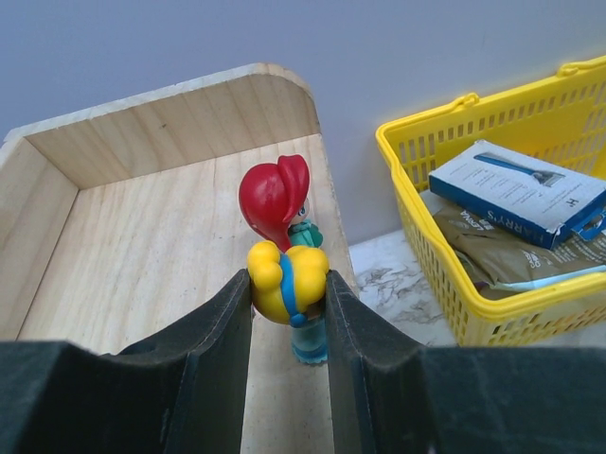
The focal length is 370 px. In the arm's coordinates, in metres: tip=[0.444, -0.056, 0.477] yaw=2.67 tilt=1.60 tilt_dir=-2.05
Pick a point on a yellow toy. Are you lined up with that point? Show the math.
Yellow toy: at (289, 281)
Where the gripper would land, going straight down: (289, 278)
Error right in the image ≈ 0.004 m
Error up in the image ≈ -0.012 m
Image right, in the arm's axes = (cos(yaw), sin(yaw)) = (cos(2.67), sin(2.67)) = (-0.891, 0.454)
Image up, in the arm's axes = (-sin(yaw), cos(yaw)) = (-0.454, -0.891)
Move = error right × image right + error up × image up = 0.004 × (-0.891, 0.454) + (-0.012) × (-0.454, -0.891) = (0.002, 0.013) m
Target = tip + move = (0.444, -0.056) + (0.002, 0.013) = (0.446, -0.043) m
Length of the move = √(0.002² + 0.013²) = 0.013 m
Lined up (within 0.02 m)? 0.013 < 0.02, so yes
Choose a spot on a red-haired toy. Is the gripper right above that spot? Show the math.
Red-haired toy: at (275, 203)
Where the gripper would land, going straight down: (289, 278)
Error right in the image ≈ -0.005 m
Error up in the image ≈ 0.031 m
Image right, in the arm's axes = (cos(yaw), sin(yaw)) = (cos(2.67), sin(2.67)) = (-0.891, 0.454)
Image up, in the arm's axes = (-sin(yaw), cos(yaw)) = (-0.454, -0.891)
Move = error right × image right + error up × image up = -0.005 × (-0.891, 0.454) + 0.031 × (-0.454, -0.891) = (-0.010, -0.030) m
Target = tip + move = (0.444, -0.056) + (-0.010, -0.030) = (0.434, -0.086) m
Length of the move = √((-0.010)² + (-0.030)²) = 0.032 m
Lined up (within 0.02 m)? 0.032 ≥ 0.02, so no
